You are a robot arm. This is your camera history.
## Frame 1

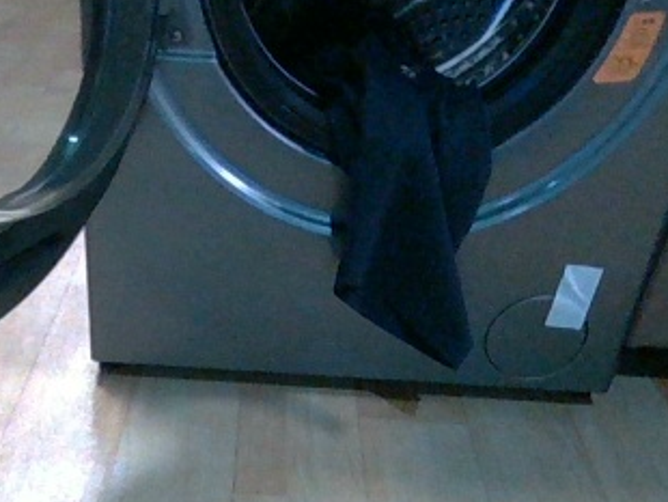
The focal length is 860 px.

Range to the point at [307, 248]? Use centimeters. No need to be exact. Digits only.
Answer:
96
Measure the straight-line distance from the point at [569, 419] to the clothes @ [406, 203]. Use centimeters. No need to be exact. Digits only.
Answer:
37
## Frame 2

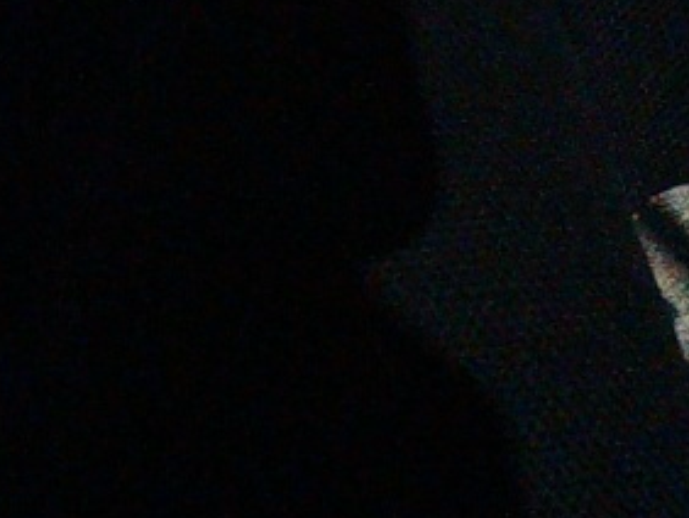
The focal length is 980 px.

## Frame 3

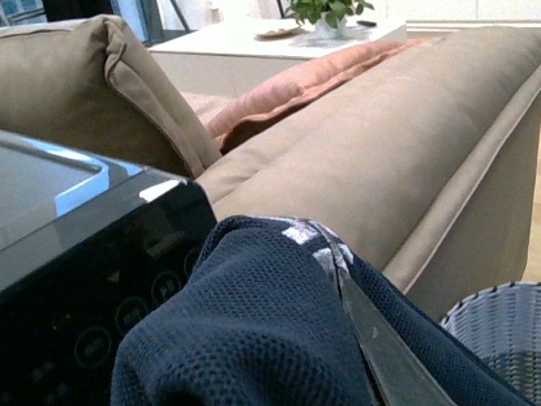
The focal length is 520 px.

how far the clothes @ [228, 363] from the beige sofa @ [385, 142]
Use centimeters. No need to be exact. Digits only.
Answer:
59
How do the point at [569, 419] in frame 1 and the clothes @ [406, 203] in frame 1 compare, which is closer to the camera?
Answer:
clothes @ [406, 203] in frame 1
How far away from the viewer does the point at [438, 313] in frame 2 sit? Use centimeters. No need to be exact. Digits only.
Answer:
7
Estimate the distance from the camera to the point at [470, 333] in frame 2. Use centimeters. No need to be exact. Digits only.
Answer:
7
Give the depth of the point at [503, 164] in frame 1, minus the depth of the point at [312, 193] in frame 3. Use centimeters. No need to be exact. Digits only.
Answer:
39
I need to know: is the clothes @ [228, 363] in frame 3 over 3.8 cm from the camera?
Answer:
Yes.
